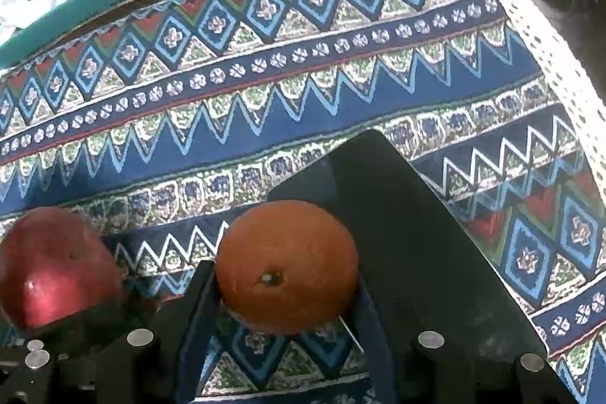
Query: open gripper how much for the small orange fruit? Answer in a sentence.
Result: The real-world width of the small orange fruit is close to 0.042 m.
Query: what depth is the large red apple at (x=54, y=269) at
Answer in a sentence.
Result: The distance from the camera to the large red apple at (x=54, y=269) comes out to 0.138 m.
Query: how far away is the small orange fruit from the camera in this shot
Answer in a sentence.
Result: From the viewpoint of this photo, the small orange fruit is 0.094 m away.
